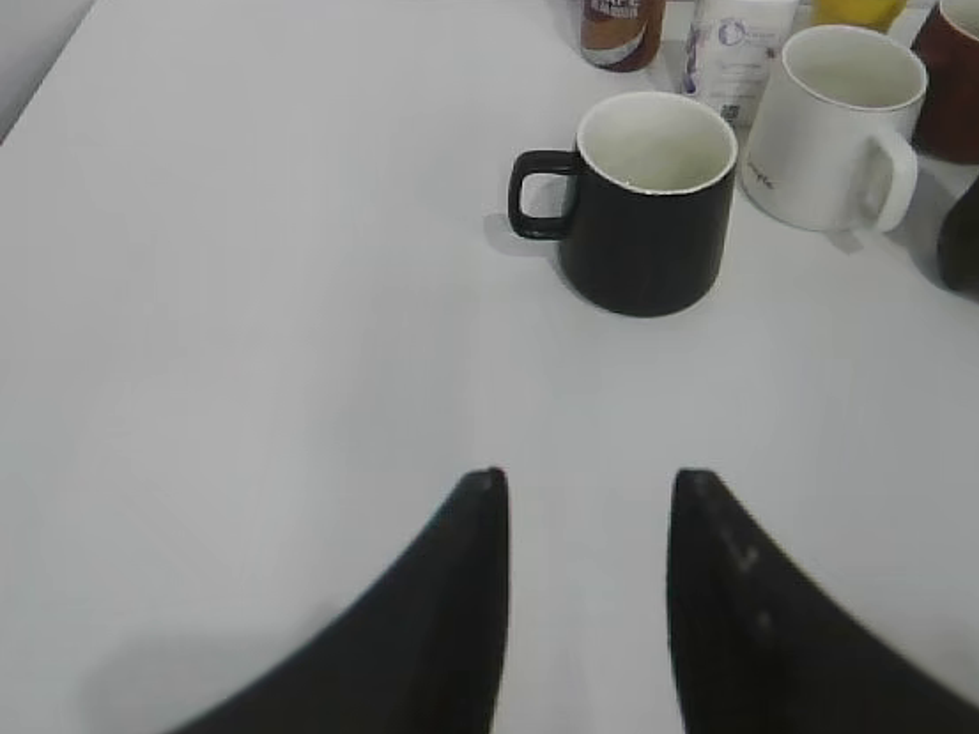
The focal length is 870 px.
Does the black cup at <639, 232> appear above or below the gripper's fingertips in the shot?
above
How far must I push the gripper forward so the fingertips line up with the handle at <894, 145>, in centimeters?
about 34.9 cm
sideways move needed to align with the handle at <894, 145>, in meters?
0.164 m right
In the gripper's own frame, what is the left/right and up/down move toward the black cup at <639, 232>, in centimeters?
3.0 cm right, 4.4 cm down
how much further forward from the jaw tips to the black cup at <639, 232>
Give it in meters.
about 0.295 m
